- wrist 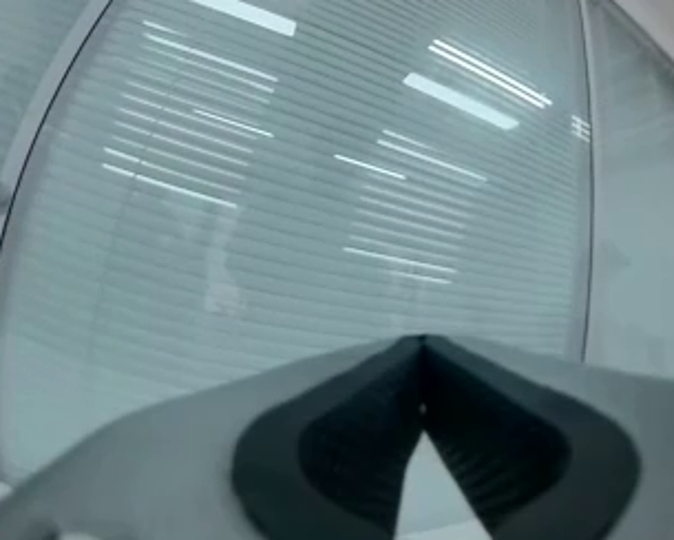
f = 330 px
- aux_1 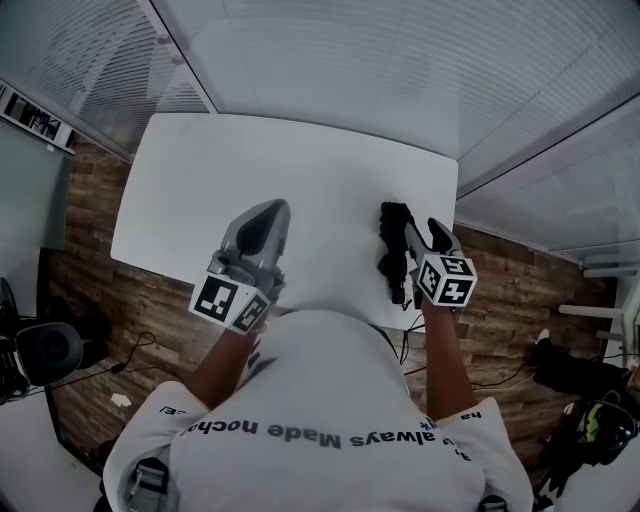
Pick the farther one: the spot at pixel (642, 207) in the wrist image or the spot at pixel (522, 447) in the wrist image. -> spot at pixel (642, 207) in the wrist image
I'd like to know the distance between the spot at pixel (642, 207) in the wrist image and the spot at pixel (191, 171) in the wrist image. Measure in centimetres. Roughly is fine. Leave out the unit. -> 140
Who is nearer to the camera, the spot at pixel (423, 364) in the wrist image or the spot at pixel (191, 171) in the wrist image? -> spot at pixel (423, 364) in the wrist image
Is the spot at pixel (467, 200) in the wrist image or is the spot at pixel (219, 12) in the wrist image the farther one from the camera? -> spot at pixel (467, 200) in the wrist image
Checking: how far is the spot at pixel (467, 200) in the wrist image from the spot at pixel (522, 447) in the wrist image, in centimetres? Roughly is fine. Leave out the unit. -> 68
